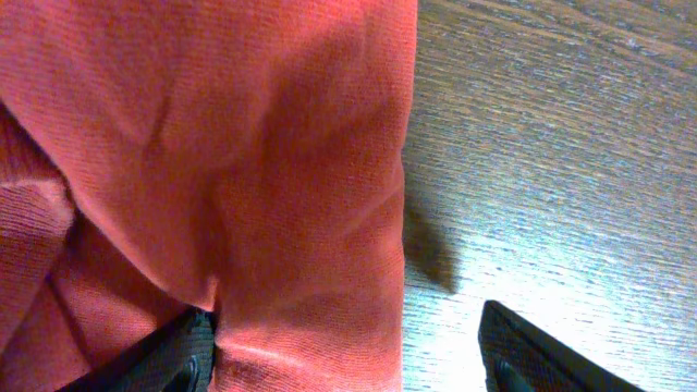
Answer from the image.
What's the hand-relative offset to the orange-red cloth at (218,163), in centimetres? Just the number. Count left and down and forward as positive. (2.8, -4.4, 0.3)
